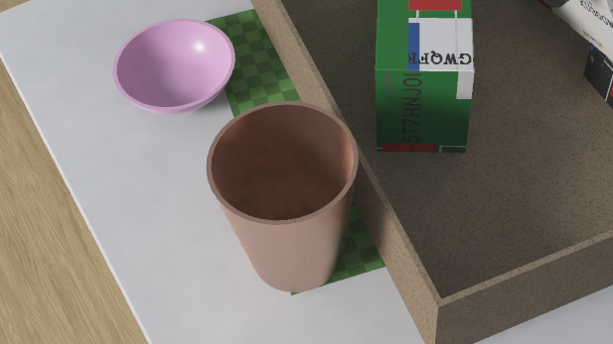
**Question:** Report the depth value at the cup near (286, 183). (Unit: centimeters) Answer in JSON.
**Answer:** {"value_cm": 63.9}

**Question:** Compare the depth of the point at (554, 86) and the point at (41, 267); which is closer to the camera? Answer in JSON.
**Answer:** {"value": "point at (554, 86)"}

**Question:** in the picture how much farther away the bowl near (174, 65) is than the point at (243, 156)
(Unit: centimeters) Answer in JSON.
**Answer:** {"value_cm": 14.9}

